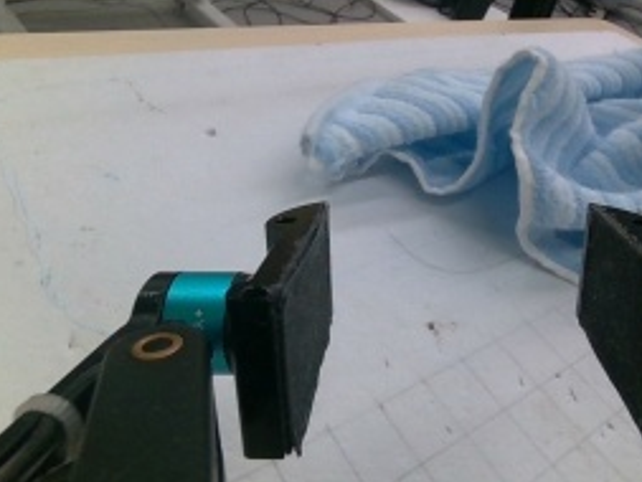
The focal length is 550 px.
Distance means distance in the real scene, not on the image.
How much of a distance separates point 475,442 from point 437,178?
5.55 inches

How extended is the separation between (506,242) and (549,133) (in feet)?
0.186

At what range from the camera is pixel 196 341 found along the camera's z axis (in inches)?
2.82

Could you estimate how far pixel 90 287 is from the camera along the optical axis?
209 millimetres

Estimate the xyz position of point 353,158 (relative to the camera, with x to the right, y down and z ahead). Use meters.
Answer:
(0.017, -0.040, 0.268)

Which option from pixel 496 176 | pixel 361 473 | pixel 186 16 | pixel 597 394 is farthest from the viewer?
pixel 186 16

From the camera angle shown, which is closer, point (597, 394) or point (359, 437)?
point (359, 437)

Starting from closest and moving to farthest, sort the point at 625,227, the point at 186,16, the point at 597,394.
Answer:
1. the point at 625,227
2. the point at 597,394
3. the point at 186,16

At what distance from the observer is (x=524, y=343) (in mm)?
215

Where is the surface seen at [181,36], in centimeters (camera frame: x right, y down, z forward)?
(-9.1, -13.6, 37.9)

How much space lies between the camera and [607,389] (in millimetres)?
203

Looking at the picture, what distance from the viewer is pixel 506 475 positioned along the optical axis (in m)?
0.173

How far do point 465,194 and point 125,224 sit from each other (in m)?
0.165

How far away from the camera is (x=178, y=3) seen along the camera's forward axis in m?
1.994

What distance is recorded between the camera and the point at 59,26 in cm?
172.1

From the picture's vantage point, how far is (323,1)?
7.667 ft

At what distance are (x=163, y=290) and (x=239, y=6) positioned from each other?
224.6cm

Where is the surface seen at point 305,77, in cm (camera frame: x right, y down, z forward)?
(-0.9, -10.7, 36.0)

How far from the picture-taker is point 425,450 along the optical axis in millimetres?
176

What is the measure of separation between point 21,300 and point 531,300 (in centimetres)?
19.5

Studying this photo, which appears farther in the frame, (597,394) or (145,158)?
(145,158)

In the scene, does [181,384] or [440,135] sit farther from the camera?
[440,135]
